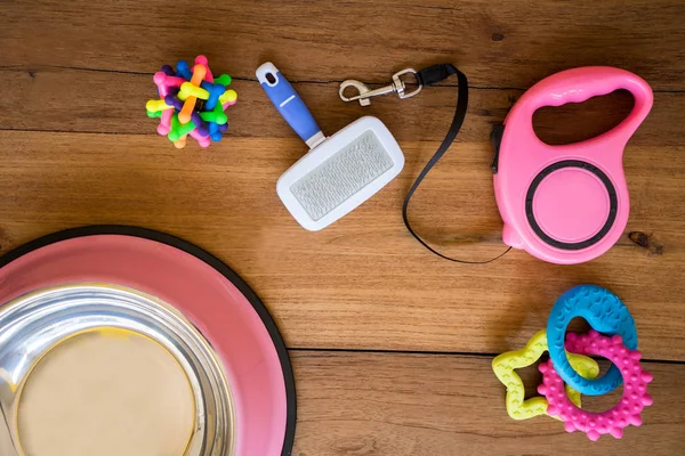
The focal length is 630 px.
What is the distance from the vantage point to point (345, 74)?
636mm

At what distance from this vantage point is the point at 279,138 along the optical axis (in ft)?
2.07

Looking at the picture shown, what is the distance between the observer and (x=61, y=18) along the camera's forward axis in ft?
2.04

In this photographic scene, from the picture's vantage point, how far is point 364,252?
0.64 meters

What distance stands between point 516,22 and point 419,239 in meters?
0.24

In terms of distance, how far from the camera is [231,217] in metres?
0.63

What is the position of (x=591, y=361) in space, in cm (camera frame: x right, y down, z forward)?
(25, 14, 64)

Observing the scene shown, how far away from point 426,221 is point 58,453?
0.43 m

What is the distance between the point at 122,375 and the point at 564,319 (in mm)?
434

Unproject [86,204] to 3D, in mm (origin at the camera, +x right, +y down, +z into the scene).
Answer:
(-254, -23, 625)

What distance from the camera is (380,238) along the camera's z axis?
64 cm

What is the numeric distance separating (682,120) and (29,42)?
66 centimetres

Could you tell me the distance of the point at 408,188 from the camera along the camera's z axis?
0.64 m

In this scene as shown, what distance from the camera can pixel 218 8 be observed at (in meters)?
0.63

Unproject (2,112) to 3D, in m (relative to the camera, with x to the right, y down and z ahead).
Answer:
(-0.34, -0.11, 0.62)

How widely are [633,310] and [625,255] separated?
0.06m

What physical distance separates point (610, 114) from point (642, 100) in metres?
0.04

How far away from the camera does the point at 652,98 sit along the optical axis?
0.61m
